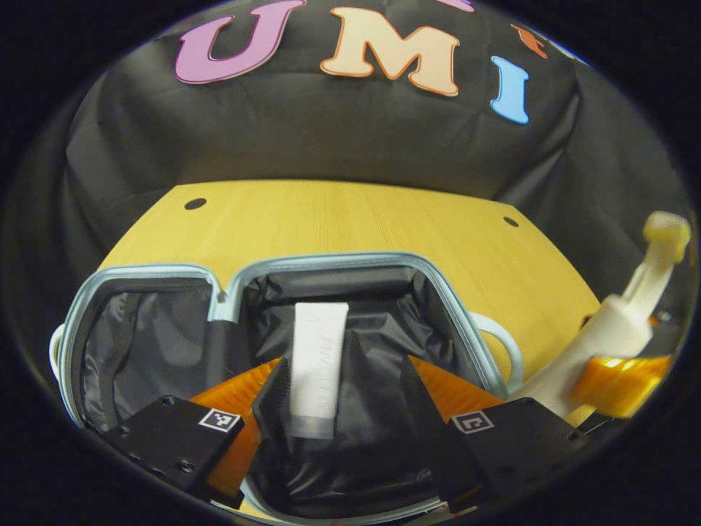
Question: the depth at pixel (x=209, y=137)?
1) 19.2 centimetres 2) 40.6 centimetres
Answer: 2

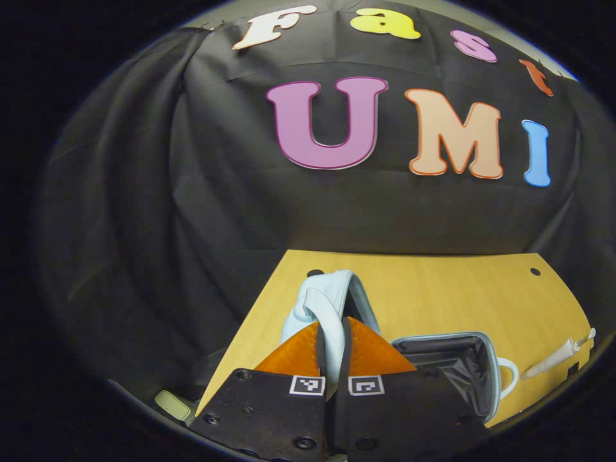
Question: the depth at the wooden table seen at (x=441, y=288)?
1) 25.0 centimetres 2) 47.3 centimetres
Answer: 2

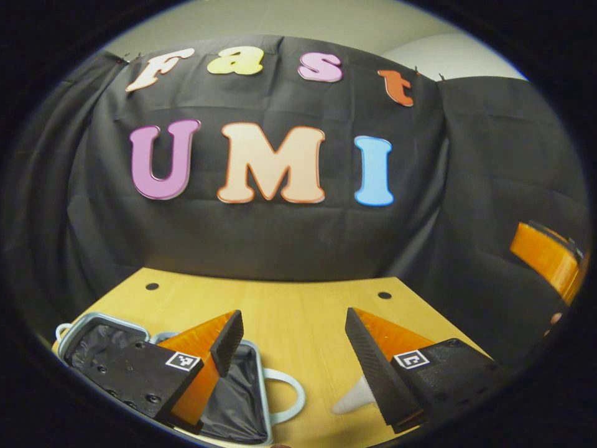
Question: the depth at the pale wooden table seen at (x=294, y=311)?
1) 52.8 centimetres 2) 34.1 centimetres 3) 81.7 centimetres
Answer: 1

